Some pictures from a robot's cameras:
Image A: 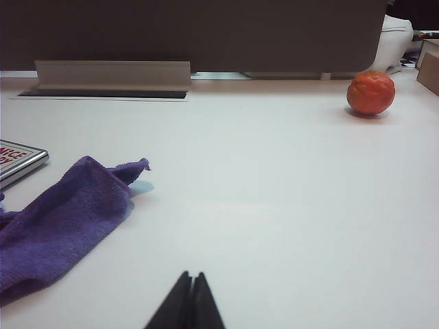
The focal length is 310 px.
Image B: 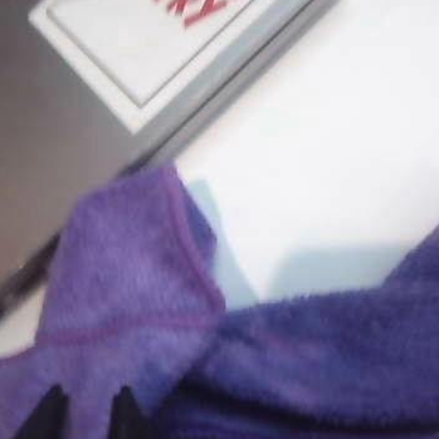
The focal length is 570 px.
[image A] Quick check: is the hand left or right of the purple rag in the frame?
right

